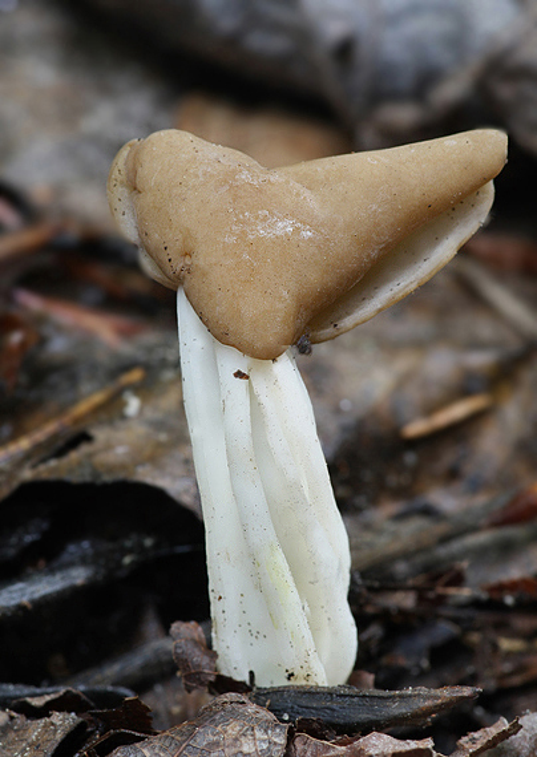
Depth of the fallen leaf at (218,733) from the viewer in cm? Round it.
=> 14
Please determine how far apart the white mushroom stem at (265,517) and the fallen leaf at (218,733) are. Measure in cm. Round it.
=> 3
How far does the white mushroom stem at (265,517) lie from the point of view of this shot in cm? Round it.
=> 14
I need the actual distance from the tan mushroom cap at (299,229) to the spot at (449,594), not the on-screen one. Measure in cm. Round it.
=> 7
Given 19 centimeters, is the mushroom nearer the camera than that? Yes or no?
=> yes
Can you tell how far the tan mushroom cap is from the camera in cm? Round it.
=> 14
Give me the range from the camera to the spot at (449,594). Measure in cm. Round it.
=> 18
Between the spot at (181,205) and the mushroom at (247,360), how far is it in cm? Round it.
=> 2
